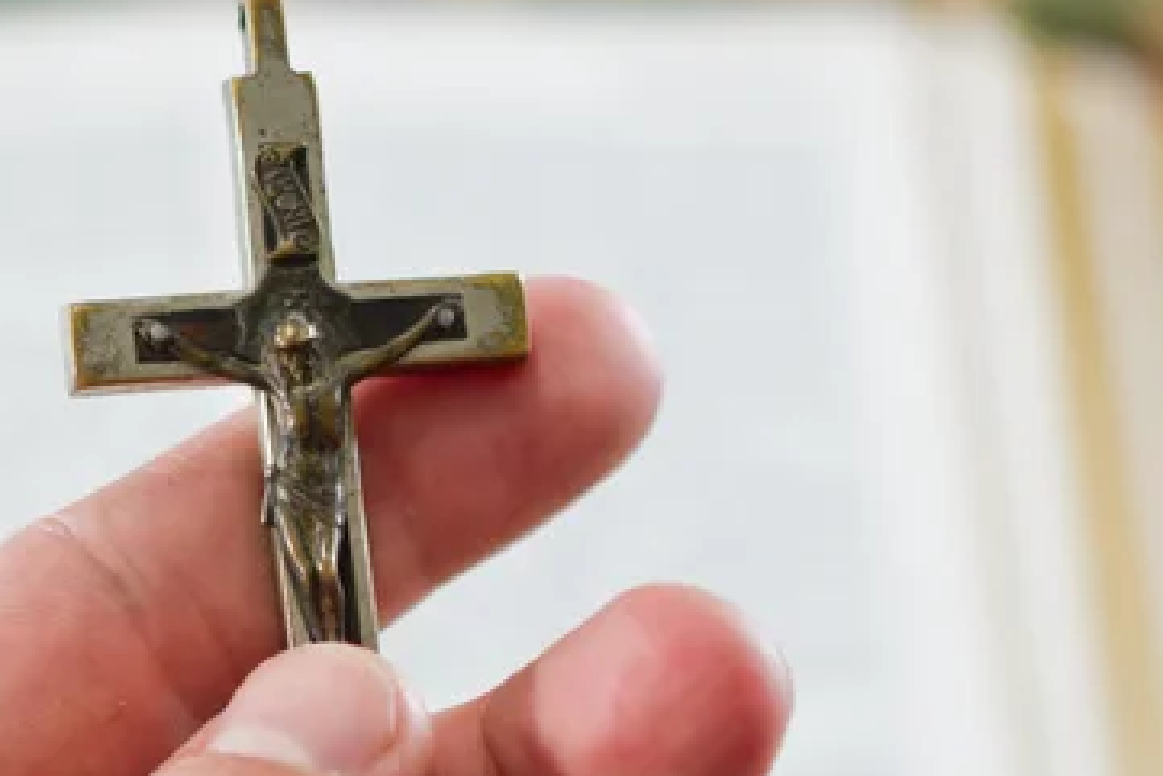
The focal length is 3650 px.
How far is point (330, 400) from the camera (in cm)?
26.3
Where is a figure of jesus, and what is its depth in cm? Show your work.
Location: (304, 442)
Endpoints: (285, 313), (333, 642)
Apparent span = √((333 − 285)² + (642 − 313)²) = 332 px
Actual span ≈ 2.4 cm
Distance = focal length × actual span / apparent span = 3650 × 2.4 / 332 = 26.4 cm
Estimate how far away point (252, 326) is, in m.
0.268
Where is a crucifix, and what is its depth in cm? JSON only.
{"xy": [294, 336], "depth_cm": 26.5}
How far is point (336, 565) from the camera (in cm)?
26.1
